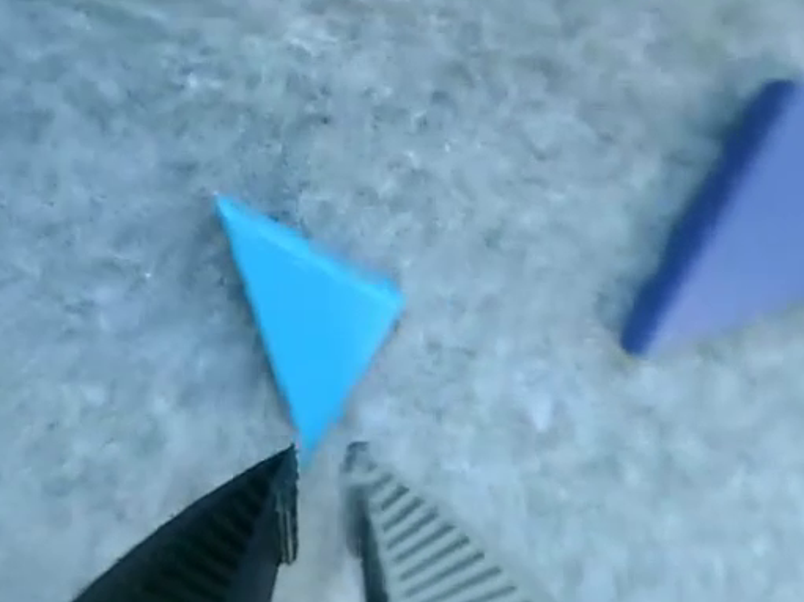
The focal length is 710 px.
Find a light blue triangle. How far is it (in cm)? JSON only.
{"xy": [310, 316], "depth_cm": 12.0}
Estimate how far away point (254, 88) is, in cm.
11.4
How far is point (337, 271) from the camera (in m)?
0.118
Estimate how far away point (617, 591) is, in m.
0.145
